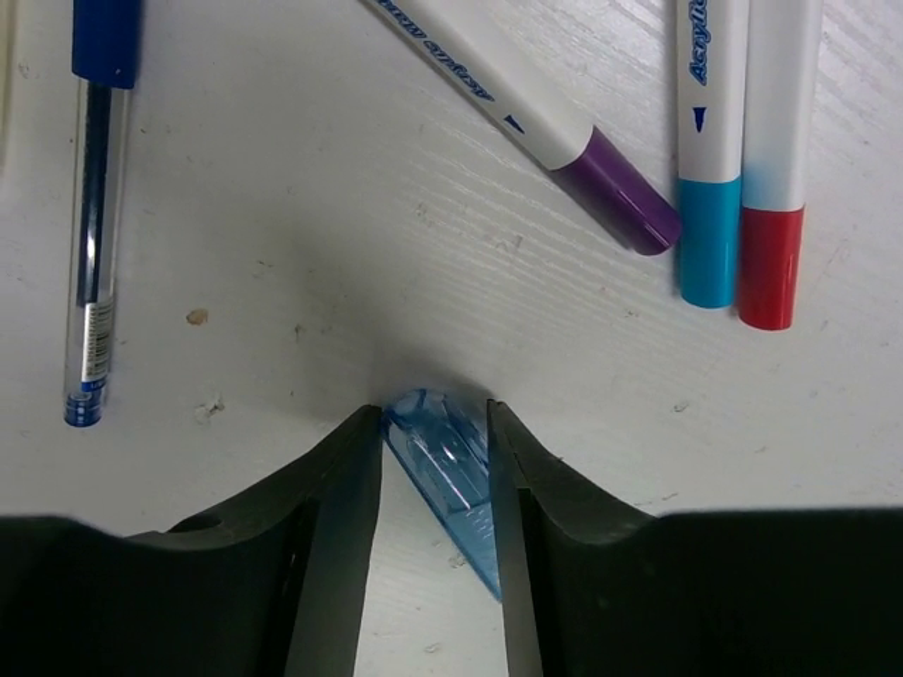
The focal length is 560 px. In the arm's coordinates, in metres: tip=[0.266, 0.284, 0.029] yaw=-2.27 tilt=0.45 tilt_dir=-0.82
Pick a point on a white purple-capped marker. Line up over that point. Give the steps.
White purple-capped marker: pixel (456, 34)
Going straight down, the gripper lands at: (434, 414)
Gap right in the image ≈ 0.005 m
Gap up in the image ≈ 0.088 m
Image right, in the arm's axes = (cos(yaw), sin(yaw)) = (cos(-2.27), sin(-2.27)) = (-0.644, -0.765)
Image up, in the arm's axes = (-sin(yaw), cos(yaw)) = (0.765, -0.644)
Move = gap right × image right + gap up × image up = 0.005 × (-0.644, -0.765) + 0.088 × (0.765, -0.644) = (0.064, -0.060) m
Goal = tip + move = (0.266, 0.284) + (0.064, -0.060) = (0.330, 0.224) m
Length of the move = √(0.064² + (-0.060)²) = 0.088 m
Lined up before moving (within 0.02 m)? 0.088 ≥ 0.02, so no
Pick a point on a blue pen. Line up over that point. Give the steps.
Blue pen: pixel (107, 24)
Going straight down, the gripper lands at: (434, 414)
Gap right in the image ≈ -0.057 m
Gap up in the image ≈ 0.091 m
Image right, in the arm's axes = (cos(yaw), sin(yaw)) = (cos(-2.27), sin(-2.27)) = (-0.644, -0.765)
Image up, in the arm's axes = (-sin(yaw), cos(yaw)) = (0.765, -0.644)
Move = gap right × image right + gap up × image up = -0.057 × (-0.644, -0.765) + 0.091 × (0.765, -0.644) = (0.106, -0.015) m
Goal = tip + move = (0.266, 0.284) + (0.106, -0.015) = (0.372, 0.269) m
Length of the move = √(0.106² + (-0.015)²) = 0.107 m
Lined up before moving (within 0.02 m)? 0.107 ≥ 0.02, so no
